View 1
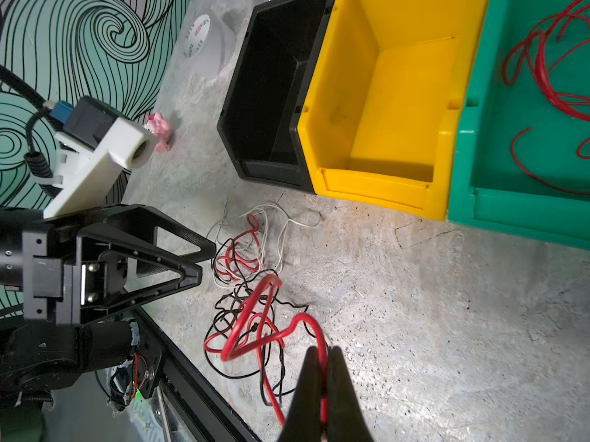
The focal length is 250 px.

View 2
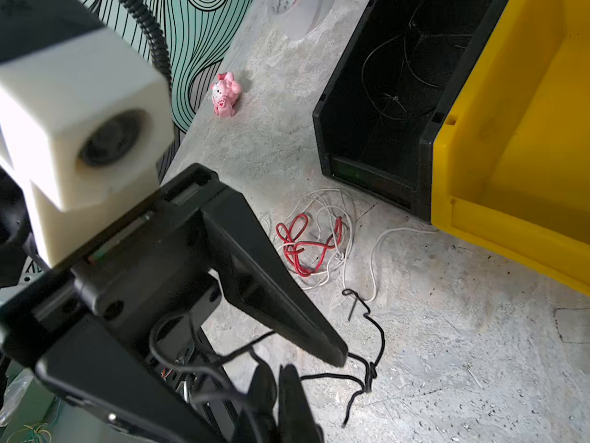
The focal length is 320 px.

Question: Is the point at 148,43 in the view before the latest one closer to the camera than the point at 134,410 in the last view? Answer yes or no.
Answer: No.

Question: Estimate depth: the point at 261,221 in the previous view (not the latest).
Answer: 32.7 cm.

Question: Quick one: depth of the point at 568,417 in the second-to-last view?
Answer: 13.3 cm.

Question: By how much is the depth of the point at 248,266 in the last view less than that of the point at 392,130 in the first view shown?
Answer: 10.3 cm.

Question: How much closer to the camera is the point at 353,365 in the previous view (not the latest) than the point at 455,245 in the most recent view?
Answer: 4.3 cm.

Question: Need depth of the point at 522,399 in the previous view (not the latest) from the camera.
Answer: 14.8 cm.

